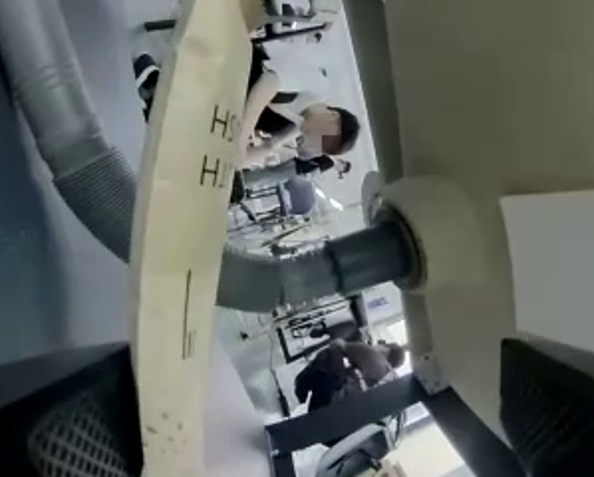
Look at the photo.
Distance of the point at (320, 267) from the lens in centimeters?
About 19.6 cm
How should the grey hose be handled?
Hold it gently around its outside and avoid kinking or pulling it.
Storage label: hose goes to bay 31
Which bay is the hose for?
Bay 31
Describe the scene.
The view is turned on its side, with a pale yellow board bearing dark markings and grey piping in the foreground. Behind them is a bright room with people and various equipment. Dark, textured gripper parts show at the lower left and lower right edges.
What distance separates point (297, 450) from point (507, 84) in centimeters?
About 51.6 cm
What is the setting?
It is a bright indoor room that looks like a workspace or lab.
